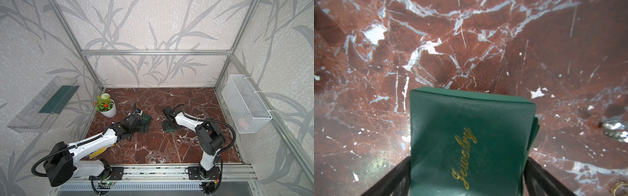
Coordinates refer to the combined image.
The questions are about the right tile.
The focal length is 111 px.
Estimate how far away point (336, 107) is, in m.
0.118
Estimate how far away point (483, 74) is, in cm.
10.3
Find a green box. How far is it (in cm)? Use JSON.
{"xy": [467, 115], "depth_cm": 7.3}
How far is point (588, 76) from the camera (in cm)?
9.9
